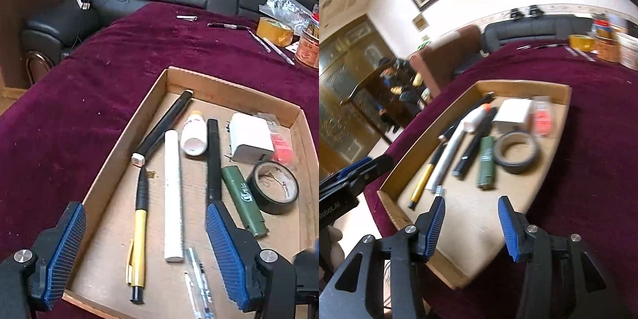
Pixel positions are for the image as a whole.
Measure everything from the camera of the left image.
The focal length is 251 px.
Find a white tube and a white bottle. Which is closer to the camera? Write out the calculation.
White tube: pixel (173, 194), depth ≈ 21.3 cm
White bottle: pixel (193, 133), depth ≈ 24.9 cm
Comparison: 21.3 < 24.9
Closer to the camera: white tube
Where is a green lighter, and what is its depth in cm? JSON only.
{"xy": [244, 200], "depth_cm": 21.2}
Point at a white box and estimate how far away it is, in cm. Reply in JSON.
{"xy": [250, 137], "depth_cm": 25.4}
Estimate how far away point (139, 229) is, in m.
0.194
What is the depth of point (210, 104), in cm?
33.3
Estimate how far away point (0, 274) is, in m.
0.063
